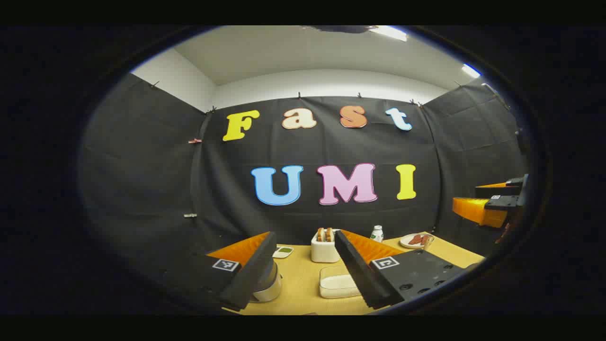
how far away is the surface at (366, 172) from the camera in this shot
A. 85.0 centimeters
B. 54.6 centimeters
A
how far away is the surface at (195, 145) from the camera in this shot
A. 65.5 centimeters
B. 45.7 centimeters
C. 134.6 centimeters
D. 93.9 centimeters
D
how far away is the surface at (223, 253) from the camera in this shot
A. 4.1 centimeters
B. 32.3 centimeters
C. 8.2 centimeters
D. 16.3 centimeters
C
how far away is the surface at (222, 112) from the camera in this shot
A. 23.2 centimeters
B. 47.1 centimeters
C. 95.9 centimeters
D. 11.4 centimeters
C
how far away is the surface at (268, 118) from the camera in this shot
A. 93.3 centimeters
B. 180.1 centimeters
A
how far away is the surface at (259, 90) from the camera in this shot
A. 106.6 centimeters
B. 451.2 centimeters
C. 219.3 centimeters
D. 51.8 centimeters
A
